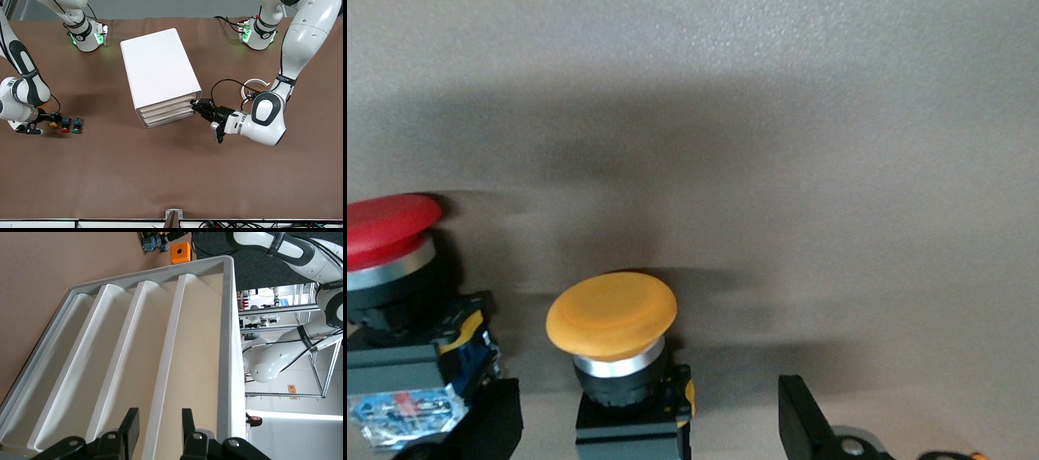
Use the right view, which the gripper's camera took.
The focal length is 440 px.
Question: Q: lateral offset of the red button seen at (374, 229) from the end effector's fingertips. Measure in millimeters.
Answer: The left-right offset of the red button seen at (374, 229) with respect to the end effector is 75mm to the left.

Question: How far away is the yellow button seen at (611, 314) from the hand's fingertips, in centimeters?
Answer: Measured at the fingertips, my distance to the yellow button seen at (611, 314) is 4.7cm.

